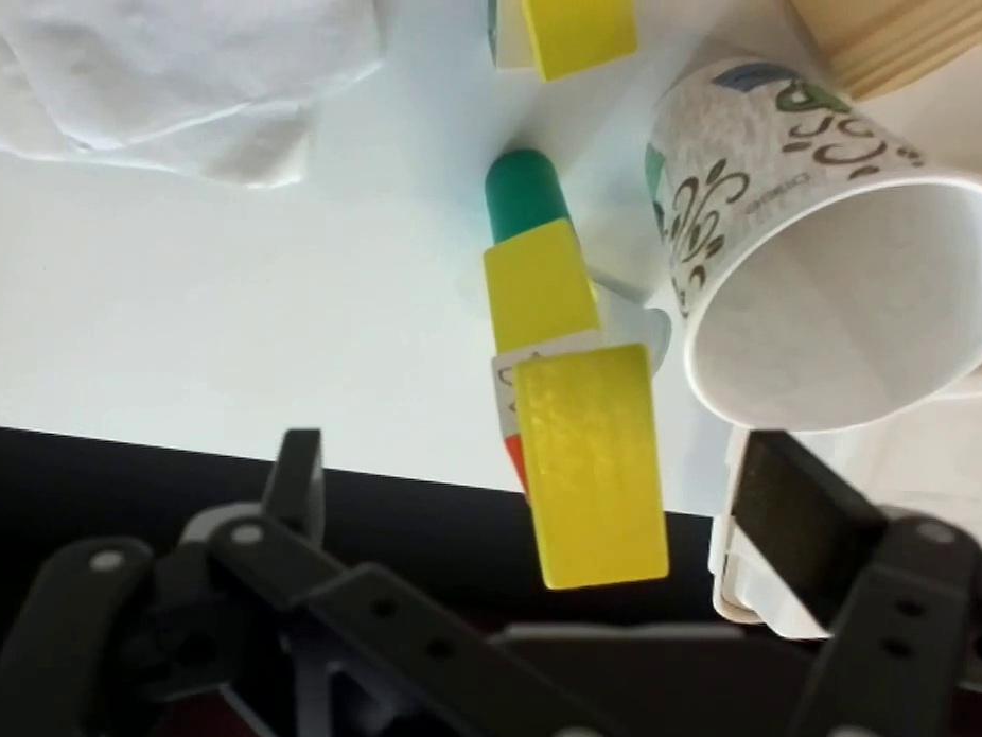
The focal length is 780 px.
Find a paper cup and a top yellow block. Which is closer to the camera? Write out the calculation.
Paper cup: pixel (854, 296), depth ≈ 25.7 cm
Top yellow block: pixel (594, 471), depth ≈ 17.8 cm
Comparison: 17.8 < 25.7
Answer: top yellow block
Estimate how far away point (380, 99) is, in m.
0.28
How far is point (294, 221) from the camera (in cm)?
32.0
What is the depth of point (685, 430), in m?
0.40
